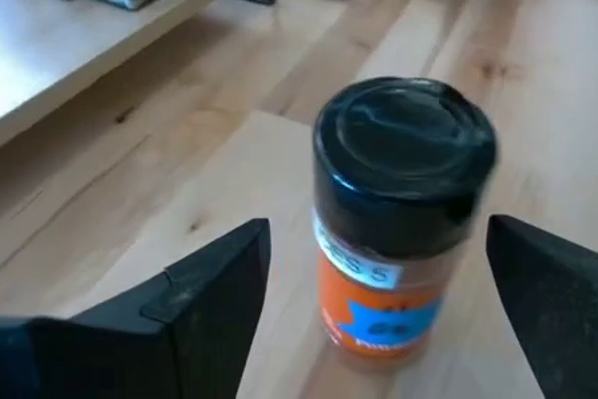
Input: With this view, which vertical direction should the gripper go to avoid bumping into the black-lidded jar?
Output: down
Input: With the camera as the reference point, is the long narrow shelf board seen at (8, 48) farther or closer than the black-lidded jar?
Output: farther
Input: Quick check: is the end effector to the right of the long narrow shelf board seen at (8, 48)? Return a boolean.
Output: true
Input: If you use the black-lidded jar as a reference, is the long narrow shelf board seen at (8, 48) on the left or the right in the photo?
Output: left
Input: Is the long narrow shelf board seen at (8, 48) located up or down from the black-lidded jar, as seen in the picture?
Output: up
